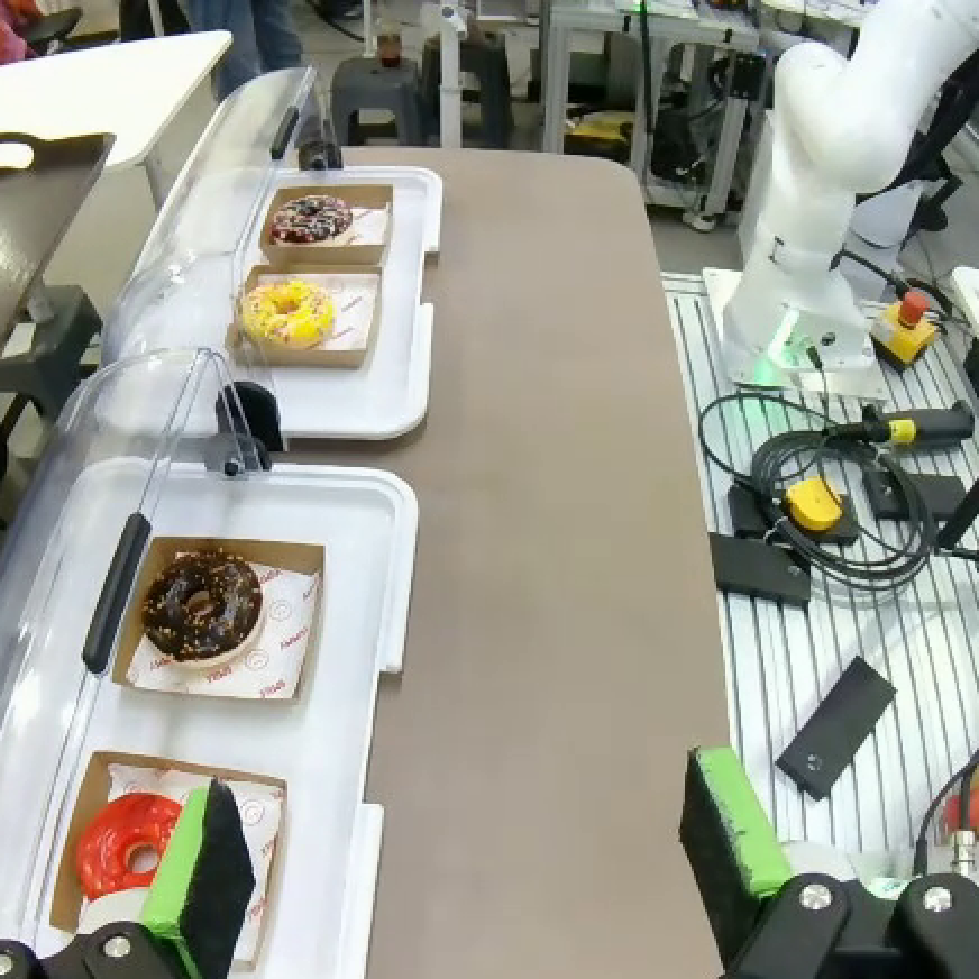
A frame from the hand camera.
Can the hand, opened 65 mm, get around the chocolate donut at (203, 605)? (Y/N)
N

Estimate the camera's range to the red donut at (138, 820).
The depth is 500 mm.

